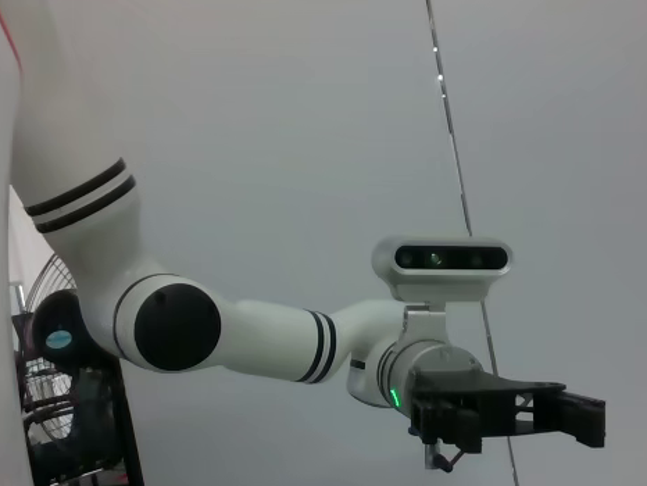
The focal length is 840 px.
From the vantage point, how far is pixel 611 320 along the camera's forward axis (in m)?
0.901

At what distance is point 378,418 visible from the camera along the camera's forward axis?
0.925 meters

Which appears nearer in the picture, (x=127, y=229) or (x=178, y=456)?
(x=127, y=229)

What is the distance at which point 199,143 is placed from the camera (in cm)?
92.3

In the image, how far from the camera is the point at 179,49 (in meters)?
0.922

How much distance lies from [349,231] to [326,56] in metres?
0.188

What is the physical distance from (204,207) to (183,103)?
0.371 ft

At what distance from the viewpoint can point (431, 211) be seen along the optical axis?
0.909 meters

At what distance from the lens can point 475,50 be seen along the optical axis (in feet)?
2.960

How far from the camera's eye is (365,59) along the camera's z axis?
0.910m

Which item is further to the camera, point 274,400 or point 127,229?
point 274,400

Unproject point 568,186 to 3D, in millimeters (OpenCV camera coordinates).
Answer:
(265, -61, 899)

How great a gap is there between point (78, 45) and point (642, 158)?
61.4 centimetres

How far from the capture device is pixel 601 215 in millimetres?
897

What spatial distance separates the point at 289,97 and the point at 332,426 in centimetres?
36.4

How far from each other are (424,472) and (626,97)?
464mm

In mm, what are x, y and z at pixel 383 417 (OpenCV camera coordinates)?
(67, 194, 924)

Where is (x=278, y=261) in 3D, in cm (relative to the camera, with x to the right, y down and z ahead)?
(-4.9, 2.1, 92.2)

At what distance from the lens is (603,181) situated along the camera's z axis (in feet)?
2.940

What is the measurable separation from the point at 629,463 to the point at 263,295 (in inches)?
17.52
